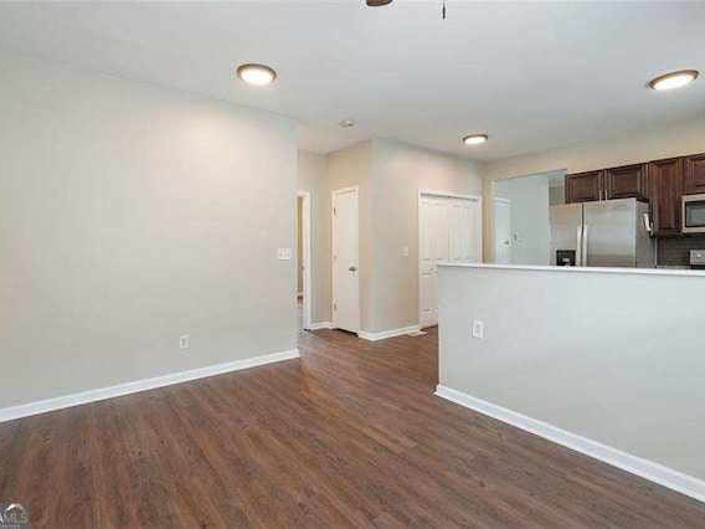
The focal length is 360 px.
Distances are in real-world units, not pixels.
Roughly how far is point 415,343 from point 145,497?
11.4 ft

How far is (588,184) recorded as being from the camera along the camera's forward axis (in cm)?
479

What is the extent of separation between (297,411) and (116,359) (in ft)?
5.47

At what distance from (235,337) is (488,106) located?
362cm

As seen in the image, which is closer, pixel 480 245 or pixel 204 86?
pixel 204 86

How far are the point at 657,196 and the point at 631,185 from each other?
0.98 ft

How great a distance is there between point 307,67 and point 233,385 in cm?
286

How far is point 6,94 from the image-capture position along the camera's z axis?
2.61 meters

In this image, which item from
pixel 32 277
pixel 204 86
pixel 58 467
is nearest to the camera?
pixel 58 467

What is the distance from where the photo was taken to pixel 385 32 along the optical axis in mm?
2487

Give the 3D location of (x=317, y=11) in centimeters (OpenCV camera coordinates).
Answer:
(-23, -161, 226)

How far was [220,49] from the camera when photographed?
105 inches

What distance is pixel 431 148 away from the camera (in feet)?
17.9

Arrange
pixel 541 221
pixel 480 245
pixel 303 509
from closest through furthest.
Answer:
pixel 303 509, pixel 480 245, pixel 541 221

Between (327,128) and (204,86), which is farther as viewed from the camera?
(327,128)

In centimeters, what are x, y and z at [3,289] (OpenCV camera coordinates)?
(-257, 19, 259)

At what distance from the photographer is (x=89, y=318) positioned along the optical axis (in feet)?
9.60

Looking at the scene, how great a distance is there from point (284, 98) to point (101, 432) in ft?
10.5

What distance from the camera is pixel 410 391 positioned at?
124 inches

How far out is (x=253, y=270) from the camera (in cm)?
382

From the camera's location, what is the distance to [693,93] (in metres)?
3.57

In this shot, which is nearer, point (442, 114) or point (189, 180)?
point (189, 180)

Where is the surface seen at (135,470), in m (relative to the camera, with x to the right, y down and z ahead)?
(-1.24, 1.18, 2.03)
